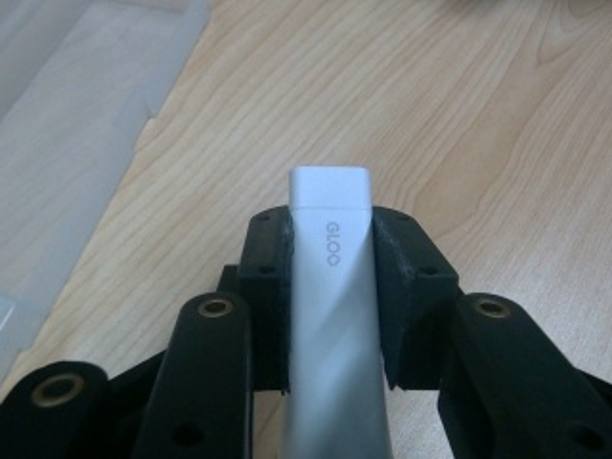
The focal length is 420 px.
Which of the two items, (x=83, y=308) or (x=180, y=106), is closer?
(x=83, y=308)

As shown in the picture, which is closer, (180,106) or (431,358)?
(431,358)

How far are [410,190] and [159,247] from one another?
10.4cm

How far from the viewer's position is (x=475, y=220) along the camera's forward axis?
16.9cm

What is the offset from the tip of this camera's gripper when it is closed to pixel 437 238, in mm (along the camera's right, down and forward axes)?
(46, -4, 51)

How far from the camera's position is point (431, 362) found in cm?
8.0

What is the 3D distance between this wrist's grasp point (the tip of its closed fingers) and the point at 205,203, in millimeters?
74

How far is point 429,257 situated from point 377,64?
15.4 centimetres

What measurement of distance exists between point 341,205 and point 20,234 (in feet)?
0.443

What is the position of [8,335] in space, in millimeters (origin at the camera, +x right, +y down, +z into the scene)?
(-95, 34, 127)

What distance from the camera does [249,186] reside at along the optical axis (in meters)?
0.172

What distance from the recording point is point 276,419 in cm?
13.4

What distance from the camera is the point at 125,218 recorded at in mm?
164

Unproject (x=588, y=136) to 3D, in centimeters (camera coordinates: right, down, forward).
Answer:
(12.7, -4.2, 19.0)

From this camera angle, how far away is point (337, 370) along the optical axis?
0.282 ft

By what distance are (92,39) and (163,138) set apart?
79 mm

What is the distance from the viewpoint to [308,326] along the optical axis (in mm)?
90

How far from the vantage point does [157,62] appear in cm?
20.2

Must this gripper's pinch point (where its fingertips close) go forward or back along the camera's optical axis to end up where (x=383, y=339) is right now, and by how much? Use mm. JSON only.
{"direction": "back", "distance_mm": 24}

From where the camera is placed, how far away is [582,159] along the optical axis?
7.26 inches

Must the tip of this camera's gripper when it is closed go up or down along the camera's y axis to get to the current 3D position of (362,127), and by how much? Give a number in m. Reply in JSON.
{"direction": "up", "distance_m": 0.054}

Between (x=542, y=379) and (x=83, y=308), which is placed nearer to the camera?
(x=542, y=379)

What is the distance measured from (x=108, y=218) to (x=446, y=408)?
0.142 metres

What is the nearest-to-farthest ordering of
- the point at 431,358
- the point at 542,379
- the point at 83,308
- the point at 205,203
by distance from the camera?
the point at 542,379 < the point at 431,358 < the point at 83,308 < the point at 205,203

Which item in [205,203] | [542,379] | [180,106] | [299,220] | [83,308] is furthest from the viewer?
[180,106]

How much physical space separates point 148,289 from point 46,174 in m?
0.072

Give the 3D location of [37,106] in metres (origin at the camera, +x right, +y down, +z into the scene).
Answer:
(-0.125, -0.058, 0.188)
